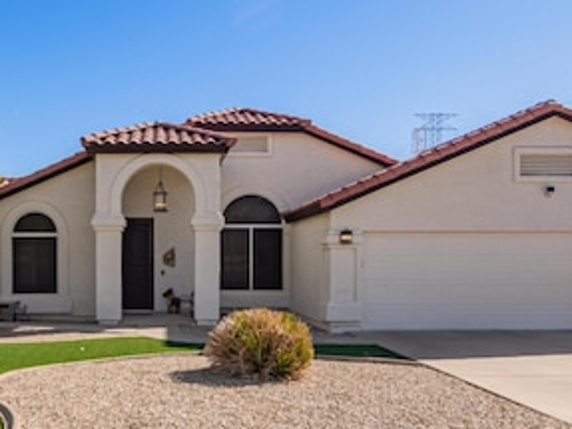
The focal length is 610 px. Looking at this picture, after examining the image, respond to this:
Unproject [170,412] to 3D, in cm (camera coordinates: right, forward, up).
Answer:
(-136, 695, -234)

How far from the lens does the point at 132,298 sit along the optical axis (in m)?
17.4

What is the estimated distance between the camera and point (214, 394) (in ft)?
26.1

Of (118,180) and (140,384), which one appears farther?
(118,180)

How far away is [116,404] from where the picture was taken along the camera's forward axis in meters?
7.17

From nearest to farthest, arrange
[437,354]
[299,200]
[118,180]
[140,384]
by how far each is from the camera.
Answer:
[140,384] < [437,354] < [118,180] < [299,200]

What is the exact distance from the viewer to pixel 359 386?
899cm

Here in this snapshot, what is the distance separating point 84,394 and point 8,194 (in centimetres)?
1004

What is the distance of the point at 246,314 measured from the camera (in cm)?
939

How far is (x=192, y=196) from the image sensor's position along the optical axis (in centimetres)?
1783

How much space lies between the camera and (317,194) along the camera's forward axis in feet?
61.3

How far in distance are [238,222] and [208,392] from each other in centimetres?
1024

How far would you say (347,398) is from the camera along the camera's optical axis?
26.9ft

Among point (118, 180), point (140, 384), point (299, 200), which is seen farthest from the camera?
point (299, 200)

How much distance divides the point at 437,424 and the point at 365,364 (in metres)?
3.68

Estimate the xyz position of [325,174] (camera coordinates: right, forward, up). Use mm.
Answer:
(1027, 18792, 1128)

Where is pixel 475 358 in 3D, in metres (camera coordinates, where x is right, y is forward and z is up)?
(3.29, 11.86, -2.64)

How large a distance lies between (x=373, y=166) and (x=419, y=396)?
37.6ft

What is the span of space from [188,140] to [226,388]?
8123mm

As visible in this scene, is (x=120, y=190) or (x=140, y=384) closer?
(x=140, y=384)

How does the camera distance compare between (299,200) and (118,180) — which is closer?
(118,180)

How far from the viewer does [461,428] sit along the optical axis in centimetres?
709

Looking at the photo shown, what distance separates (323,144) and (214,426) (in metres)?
13.2
